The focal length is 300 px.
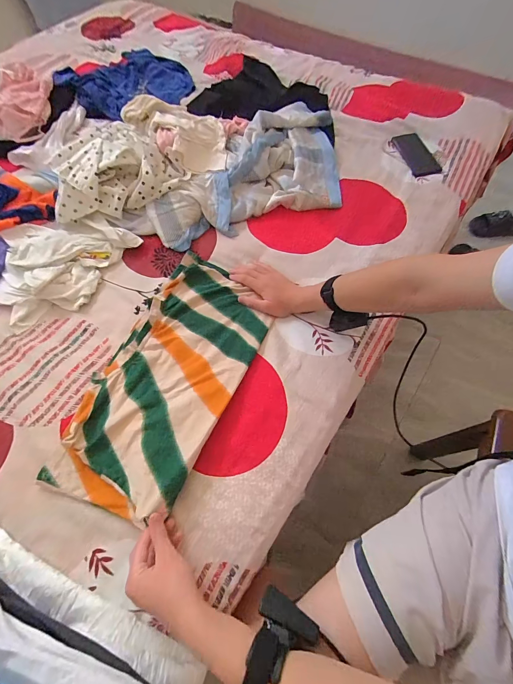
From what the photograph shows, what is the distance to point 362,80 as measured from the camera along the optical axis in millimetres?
979

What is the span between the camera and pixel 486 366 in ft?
3.496

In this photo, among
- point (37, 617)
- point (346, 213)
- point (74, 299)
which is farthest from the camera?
point (346, 213)

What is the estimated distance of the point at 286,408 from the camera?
52.1 centimetres

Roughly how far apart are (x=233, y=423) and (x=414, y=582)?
1.028 ft

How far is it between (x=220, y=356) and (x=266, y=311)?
136 mm

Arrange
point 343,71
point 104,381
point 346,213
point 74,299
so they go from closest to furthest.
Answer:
point 104,381, point 74,299, point 346,213, point 343,71

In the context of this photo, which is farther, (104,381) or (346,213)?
(346,213)

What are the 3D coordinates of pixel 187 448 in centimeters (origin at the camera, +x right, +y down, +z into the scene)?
(-10.8, 16.8, 47.9)

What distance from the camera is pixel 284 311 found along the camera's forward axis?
62.4 cm

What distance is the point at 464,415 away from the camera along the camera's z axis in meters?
1.052

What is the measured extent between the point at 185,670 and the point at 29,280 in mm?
687

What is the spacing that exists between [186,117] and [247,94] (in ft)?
0.872

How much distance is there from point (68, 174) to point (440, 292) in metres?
0.823

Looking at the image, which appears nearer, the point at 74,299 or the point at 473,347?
the point at 74,299

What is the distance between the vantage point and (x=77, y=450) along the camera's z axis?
0.489 metres

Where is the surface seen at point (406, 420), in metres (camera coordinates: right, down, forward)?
(0.537, 0.280, 1.084)

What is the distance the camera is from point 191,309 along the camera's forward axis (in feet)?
2.041

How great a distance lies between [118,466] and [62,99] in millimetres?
1208

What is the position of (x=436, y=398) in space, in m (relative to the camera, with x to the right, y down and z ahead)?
(0.646, 0.203, 1.086)

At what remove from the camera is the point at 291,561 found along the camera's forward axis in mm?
864

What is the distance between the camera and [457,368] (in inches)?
42.81

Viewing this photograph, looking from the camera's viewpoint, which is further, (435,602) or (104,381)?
(104,381)
